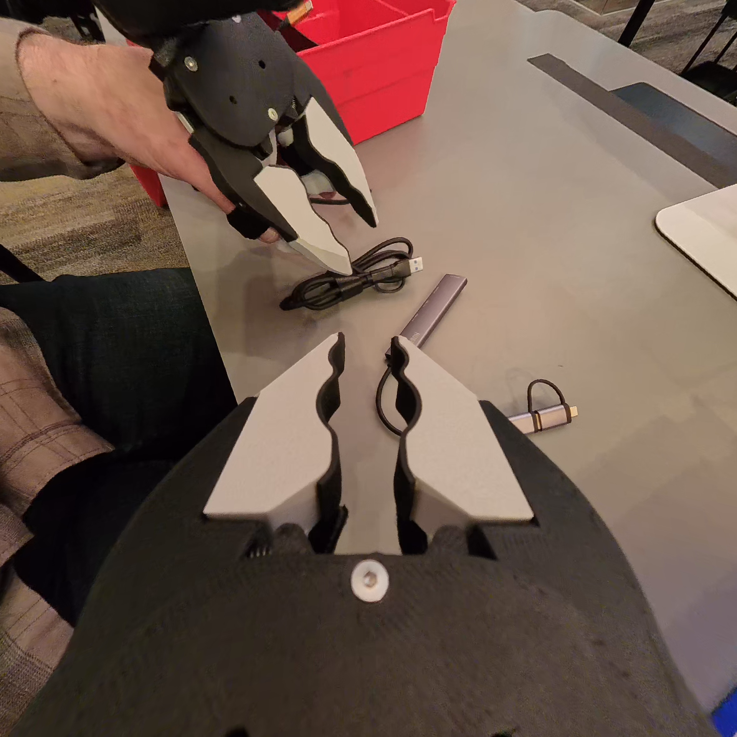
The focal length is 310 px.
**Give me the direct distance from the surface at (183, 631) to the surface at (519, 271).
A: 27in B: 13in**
B: 13in

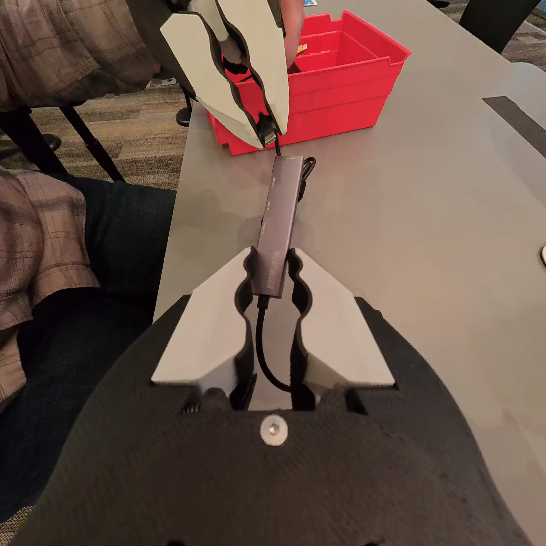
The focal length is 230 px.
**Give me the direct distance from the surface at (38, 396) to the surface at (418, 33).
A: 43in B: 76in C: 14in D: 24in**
A: 43in

